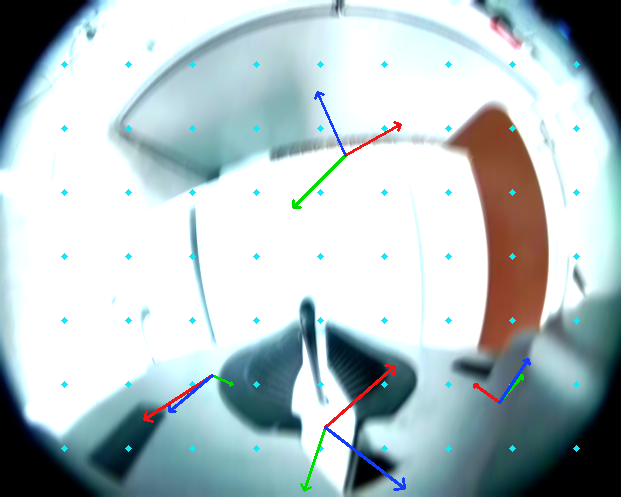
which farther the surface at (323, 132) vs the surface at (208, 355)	the surface at (323, 132)
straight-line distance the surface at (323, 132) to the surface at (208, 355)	705 mm
